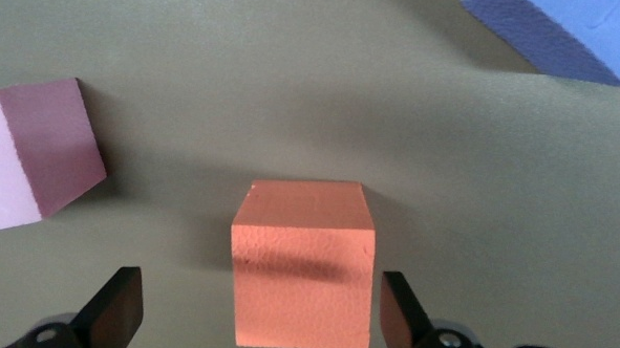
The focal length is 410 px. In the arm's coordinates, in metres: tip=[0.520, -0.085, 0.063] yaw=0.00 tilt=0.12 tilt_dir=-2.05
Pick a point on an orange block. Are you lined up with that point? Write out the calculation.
Orange block: pixel (303, 278)
Spot straight below the gripper: (264, 279)
Offset right in the picture ≈ 0.017 m
Offset up in the picture ≈ 0.001 m
Picture right, in the arm's axes = (cos(yaw), sin(yaw)) = (cos(0.00), sin(0.00)) = (1.000, 0.000)
Picture up, in the arm's axes = (-sin(yaw), cos(yaw)) = (0.000, 1.000)
Move = offset right × picture right + offset up × picture up = 0.017 × (1.000, 0.000) + 0.001 × (0.000, 1.000) = (0.017, 0.001) m
Target = tip + move = (0.520, -0.085) + (0.017, 0.001) = (0.537, -0.084) m
Distance to move = √(0.017² + 0.001²) = 0.017 m
Lined up (within 0.02 m)? 0.017 < 0.02, so yes
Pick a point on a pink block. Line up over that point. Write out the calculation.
Pink block: pixel (12, 169)
Spot straight below the gripper: (264, 279)
Offset right in the picture ≈ -0.106 m
Offset up in the picture ≈ 0.049 m
Picture right, in the arm's axes = (cos(yaw), sin(yaw)) = (cos(0.00), sin(0.00)) = (1.000, 0.000)
Picture up, in the arm's axes = (-sin(yaw), cos(yaw)) = (0.000, 1.000)
Move = offset right × picture right + offset up × picture up = -0.106 × (1.000, 0.000) + 0.049 × (0.000, 1.000) = (-0.106, 0.049) m
Target = tip + move = (0.520, -0.085) + (-0.106, 0.049) = (0.414, -0.036) m
Distance to move = √((-0.106)² + 0.049²) = 0.117 m
Lined up before the move (within 0.02 m)? 0.117 ≥ 0.02, so no
